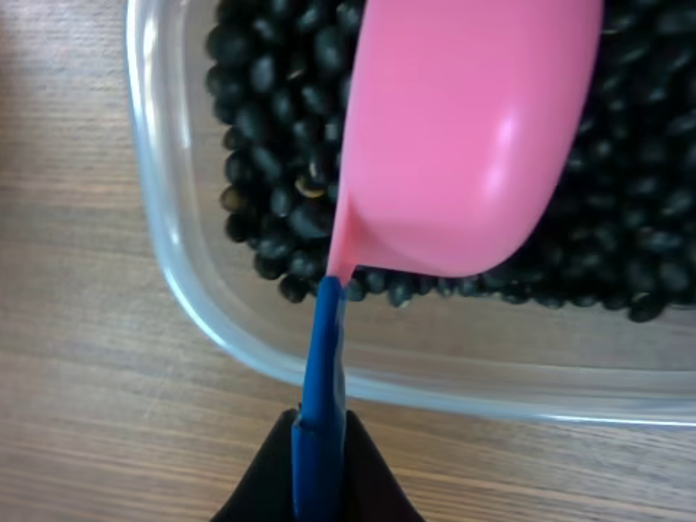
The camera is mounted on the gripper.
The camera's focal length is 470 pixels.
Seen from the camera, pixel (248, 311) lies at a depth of 7.8in.
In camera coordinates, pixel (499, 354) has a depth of 7.5in.
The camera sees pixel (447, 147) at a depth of 3.9in.
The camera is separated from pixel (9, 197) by 7.7in.
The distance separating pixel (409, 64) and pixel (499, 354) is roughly 5.2in.
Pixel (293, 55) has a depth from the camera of 4.6in.
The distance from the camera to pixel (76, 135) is 7.1in.
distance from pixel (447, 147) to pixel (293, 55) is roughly 1.9in
